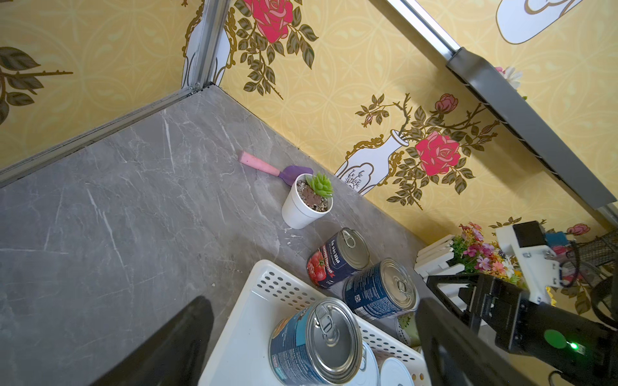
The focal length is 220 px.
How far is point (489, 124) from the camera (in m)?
0.528
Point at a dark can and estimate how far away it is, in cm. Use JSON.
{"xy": [342, 256], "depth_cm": 36.0}
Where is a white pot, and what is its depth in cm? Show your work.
Pixel: (299, 215)
Endpoints: (290, 190), (316, 218)
Size in pixels = √((316 − 290)² + (218 − 190)²) = 38 px
Actual size ≈ 7.4 cm
Distance = focal length × actual size ÷ size in pixels = 220 × 7.4 ÷ 38 = 42.8 cm
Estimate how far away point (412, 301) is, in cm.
38.7
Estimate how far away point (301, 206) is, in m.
0.410
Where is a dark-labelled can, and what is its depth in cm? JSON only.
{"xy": [316, 341], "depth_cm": 25.4}
